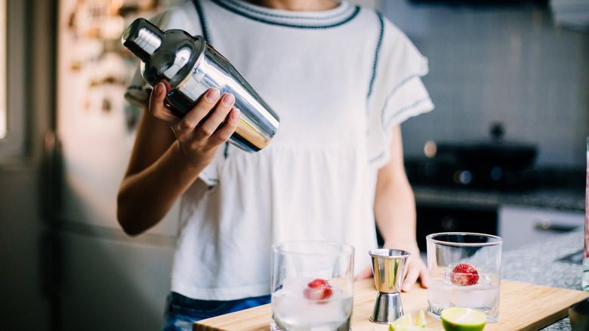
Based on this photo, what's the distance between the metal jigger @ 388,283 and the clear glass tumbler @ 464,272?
8.5 centimeters.
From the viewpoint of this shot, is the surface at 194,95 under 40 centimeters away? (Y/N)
N.
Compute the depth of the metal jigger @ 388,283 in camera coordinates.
100.3 centimeters.
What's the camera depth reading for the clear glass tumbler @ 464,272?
100.3 centimeters.
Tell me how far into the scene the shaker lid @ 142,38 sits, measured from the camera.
95.4 centimeters.
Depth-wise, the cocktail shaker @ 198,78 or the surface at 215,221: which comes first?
The cocktail shaker @ 198,78.
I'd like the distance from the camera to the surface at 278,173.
130.1 centimeters.
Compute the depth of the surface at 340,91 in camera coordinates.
136.4 centimeters.
